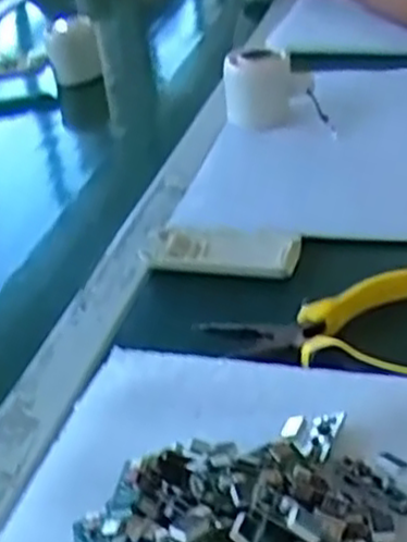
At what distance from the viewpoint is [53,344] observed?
49.1 centimetres

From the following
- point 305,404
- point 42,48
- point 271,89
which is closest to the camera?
point 305,404

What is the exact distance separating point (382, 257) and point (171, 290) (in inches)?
5.79

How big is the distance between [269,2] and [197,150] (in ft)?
1.436

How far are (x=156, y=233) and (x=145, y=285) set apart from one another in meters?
0.056

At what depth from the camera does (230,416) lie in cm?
38.6

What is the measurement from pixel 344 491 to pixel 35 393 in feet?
0.674

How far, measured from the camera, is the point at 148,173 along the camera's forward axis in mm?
1469

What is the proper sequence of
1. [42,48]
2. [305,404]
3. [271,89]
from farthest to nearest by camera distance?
[42,48] > [271,89] > [305,404]

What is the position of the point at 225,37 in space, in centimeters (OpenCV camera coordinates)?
(2.9, -33.3, 121.5)

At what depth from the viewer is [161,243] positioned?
0.567 metres

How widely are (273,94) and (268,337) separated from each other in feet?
1.128

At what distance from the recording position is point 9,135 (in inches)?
60.24

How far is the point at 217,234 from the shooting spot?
1.857 ft

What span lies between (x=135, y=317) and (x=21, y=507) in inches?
7.95

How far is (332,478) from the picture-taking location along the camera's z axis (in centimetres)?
33.0

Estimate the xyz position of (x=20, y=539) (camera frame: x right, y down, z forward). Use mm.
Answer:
(-79, 115, 321)

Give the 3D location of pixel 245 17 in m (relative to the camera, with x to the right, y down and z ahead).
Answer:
(0.055, -0.348, 1.177)

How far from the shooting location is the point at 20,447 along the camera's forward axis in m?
0.411

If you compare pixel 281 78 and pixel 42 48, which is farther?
pixel 42 48

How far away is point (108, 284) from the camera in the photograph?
54.0 cm
